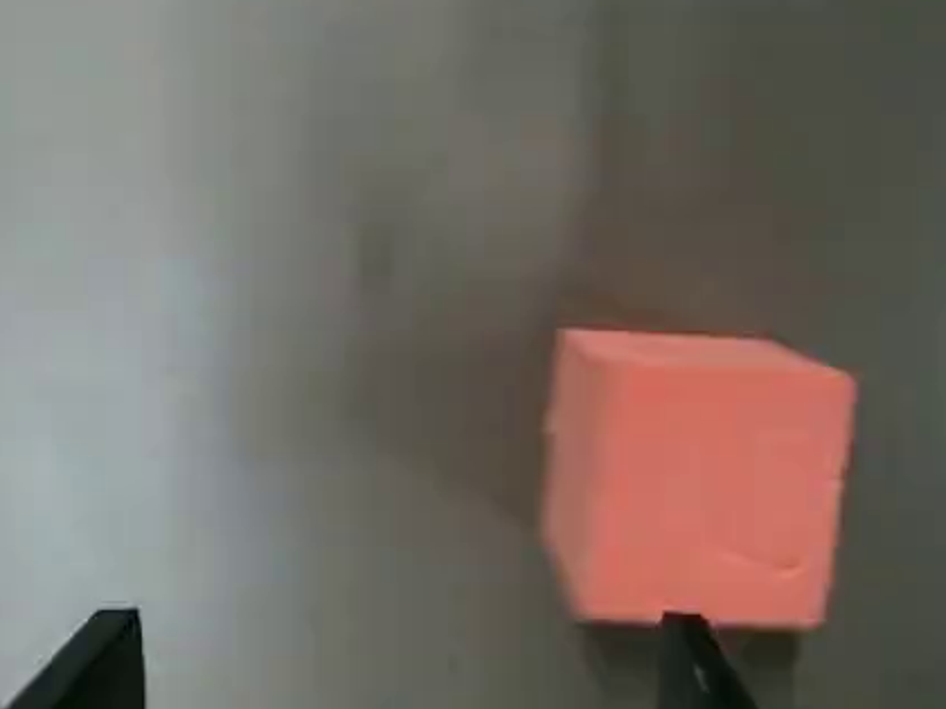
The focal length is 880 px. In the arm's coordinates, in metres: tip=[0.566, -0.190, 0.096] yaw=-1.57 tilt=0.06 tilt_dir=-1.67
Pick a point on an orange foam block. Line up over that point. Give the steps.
Orange foam block: at (701, 449)
Where the gripper would land: (408, 467)
Gap right in the picture: about 0.067 m
Gap up in the picture: about 0.021 m
Picture right, in the arm's axes = (cos(yaw), sin(yaw)) = (cos(-1.57), sin(-1.57)) = (0.001, -1.000)
Picture up, in the arm's axes = (-sin(yaw), cos(yaw)) = (1.000, 0.001)
Move = gap right * picture right + gap up * picture up = 0.067 * (0.001, -1.000) + 0.021 * (1.000, 0.001) = (0.021, -0.067) m
New position = tip + move = (0.566, -0.190) + (0.021, -0.067) = (0.587, -0.257) m
Distance to move = sqrt(0.021^2 + (-0.067)^2) = 0.070 m
Lined up before the move (within 0.02 m)? 0.070 >= 0.02, so no
